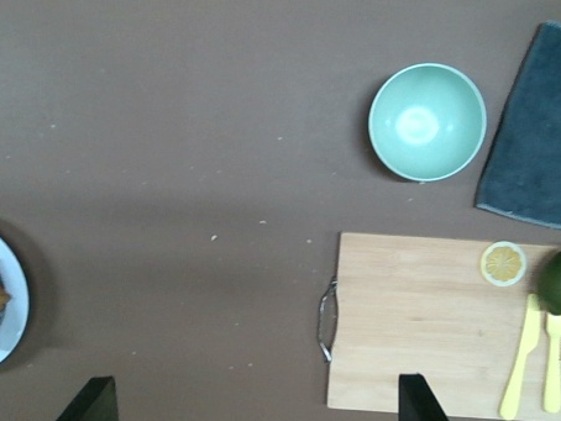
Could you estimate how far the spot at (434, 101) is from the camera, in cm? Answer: 57.3cm
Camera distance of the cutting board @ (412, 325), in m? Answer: 0.612m
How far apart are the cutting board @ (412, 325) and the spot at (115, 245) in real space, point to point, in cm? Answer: 39.8cm
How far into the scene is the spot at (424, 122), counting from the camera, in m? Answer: 0.584m
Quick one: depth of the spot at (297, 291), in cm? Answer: 62.4cm
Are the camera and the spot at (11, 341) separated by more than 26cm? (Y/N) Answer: Y
